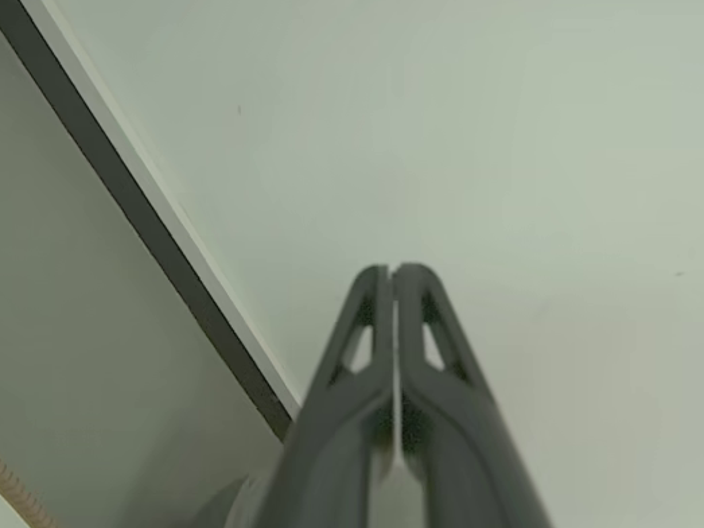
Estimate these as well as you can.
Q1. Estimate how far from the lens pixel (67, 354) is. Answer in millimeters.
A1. Approximately 671 millimeters

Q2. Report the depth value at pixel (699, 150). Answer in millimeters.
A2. Approximately 635 millimeters

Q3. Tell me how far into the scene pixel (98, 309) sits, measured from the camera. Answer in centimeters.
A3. Approximately 72.5 centimeters

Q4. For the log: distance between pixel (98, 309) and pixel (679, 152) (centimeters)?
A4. Approximately 63.1 centimeters

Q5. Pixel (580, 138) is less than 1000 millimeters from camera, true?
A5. Yes

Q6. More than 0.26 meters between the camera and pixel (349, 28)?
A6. Yes

